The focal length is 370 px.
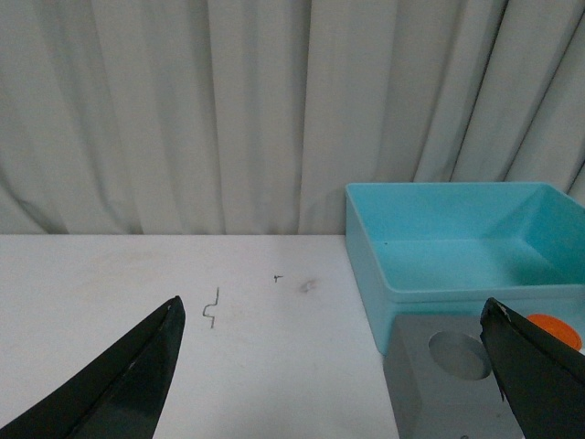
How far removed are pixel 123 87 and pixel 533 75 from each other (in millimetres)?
512

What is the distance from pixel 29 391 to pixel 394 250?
1.589 feet

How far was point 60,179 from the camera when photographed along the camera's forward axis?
1.713 feet

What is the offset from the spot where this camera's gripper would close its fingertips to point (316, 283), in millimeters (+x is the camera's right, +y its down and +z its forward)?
(24, 59, 397)

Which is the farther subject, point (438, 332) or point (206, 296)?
point (206, 296)

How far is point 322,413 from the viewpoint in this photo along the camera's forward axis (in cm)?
34.2

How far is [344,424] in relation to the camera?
333 millimetres

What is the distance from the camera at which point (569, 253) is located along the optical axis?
1.664 feet

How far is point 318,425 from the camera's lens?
13.09 inches

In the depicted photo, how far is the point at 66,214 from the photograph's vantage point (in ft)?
1.86

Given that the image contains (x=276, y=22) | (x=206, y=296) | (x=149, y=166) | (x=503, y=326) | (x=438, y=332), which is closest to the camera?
(x=503, y=326)

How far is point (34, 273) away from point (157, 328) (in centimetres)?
54.6

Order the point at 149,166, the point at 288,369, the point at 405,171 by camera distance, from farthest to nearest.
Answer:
the point at 405,171 > the point at 149,166 > the point at 288,369

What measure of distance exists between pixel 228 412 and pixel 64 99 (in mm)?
416

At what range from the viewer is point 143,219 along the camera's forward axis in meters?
0.57

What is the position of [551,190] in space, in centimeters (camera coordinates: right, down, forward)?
(38.5, -5.1, 53.7)

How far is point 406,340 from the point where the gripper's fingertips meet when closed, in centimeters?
24.6

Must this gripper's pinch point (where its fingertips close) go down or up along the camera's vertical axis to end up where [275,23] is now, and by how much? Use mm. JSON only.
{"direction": "up", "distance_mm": 251}

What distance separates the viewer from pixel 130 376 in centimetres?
7.3

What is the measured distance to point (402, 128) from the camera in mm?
508

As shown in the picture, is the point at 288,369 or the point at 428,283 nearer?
the point at 288,369

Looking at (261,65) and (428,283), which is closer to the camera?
(261,65)

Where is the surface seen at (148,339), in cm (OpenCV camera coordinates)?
(-3.2, 2.5, 8.0)

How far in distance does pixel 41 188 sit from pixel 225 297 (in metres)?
0.34

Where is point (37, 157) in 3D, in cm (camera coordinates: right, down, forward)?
(-35.2, -9.3, 50.0)

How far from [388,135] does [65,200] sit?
488 mm

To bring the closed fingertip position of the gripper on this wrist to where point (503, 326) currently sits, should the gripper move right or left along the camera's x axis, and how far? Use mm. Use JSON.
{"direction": "right", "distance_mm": 44}
